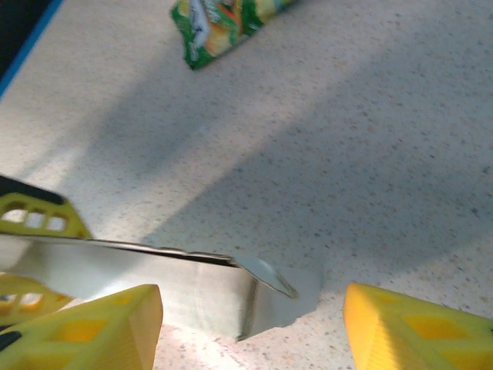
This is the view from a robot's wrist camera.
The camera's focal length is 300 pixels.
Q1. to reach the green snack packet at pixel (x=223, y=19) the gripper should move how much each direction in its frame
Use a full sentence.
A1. Along the gripper's own axes, the green snack packet at pixel (x=223, y=19) is offset from the fingertips by 2.9 centimetres left, 9.3 centimetres up and 31.2 centimetres forward.

